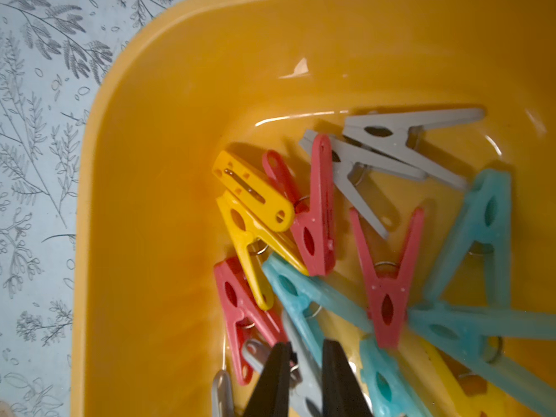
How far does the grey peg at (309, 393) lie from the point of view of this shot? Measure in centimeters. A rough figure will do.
About 13cm
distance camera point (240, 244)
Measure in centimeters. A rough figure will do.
About 13cm
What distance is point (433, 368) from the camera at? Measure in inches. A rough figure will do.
About 5in
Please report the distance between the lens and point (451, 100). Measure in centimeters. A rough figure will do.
About 11cm
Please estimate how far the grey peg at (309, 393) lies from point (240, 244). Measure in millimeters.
About 70mm
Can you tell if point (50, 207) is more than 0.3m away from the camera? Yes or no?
No
